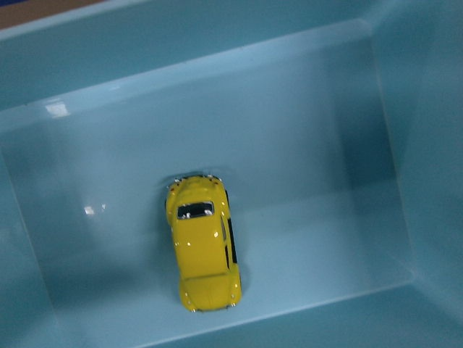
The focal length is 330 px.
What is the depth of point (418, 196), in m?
0.245
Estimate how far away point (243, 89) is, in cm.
26.0
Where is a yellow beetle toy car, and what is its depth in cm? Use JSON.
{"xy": [203, 243], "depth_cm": 23.3}
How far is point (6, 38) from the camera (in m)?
0.160
